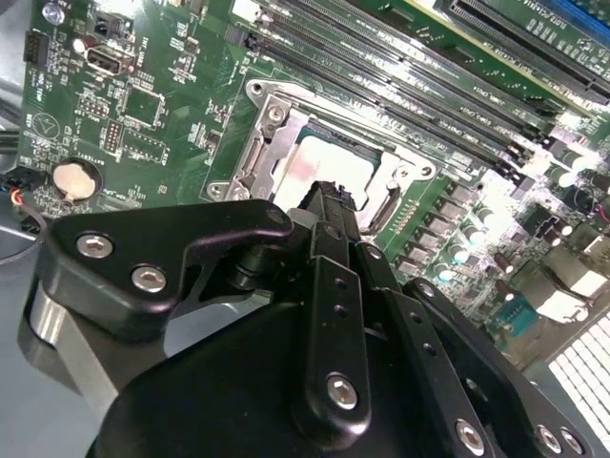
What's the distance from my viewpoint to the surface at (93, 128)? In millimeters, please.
About 180 mm
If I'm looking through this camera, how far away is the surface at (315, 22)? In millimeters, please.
About 157 mm
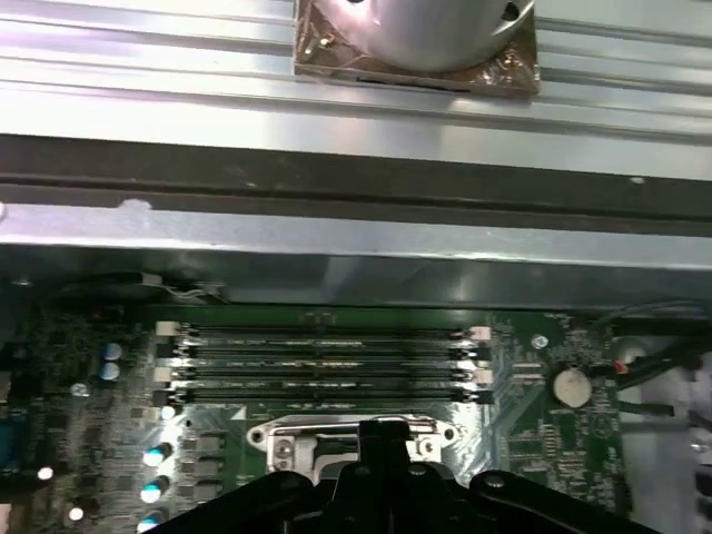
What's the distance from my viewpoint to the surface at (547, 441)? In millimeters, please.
About 227 mm
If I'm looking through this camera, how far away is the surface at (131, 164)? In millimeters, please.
About 75 mm
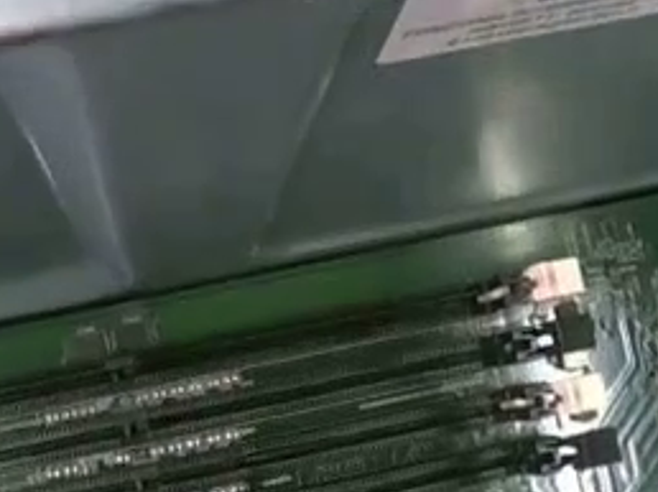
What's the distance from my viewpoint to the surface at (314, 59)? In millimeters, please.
About 88 mm
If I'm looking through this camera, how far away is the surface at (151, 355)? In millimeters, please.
About 184 mm
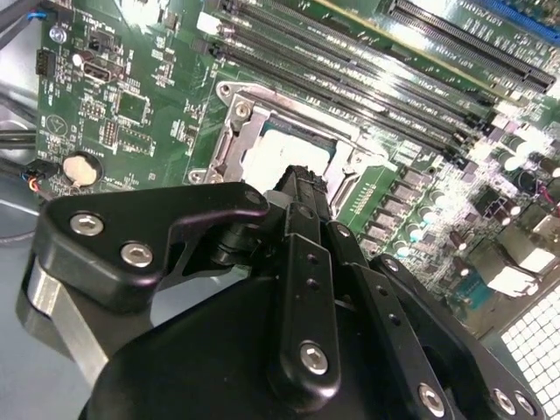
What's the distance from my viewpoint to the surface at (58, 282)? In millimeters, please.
About 67 mm
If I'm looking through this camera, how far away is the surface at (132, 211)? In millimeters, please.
About 79 mm
